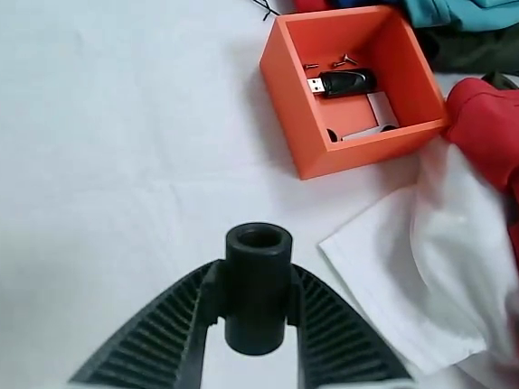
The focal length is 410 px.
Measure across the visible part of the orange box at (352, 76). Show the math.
Physical span ≈ 11.0 cm
Edges: (273, 105), (421, 51)
Span in pixels = sqrt((421 - 273)^2 + (105 - 51)^2) = 158 px
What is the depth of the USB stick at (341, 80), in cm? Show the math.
Physical span ≈ 1.9 cm
Edges: (340, 70), (343, 96)
Span in pixels = sqrt((343 - 340)^2 + (96 - 70)^2) = 26 px
Depth = focal length * physical span / span in pixels = 410 * 1.9 / 26 = 30.0 cm
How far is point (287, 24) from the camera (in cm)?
27.2
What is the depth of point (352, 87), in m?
0.312
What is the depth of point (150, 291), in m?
0.248
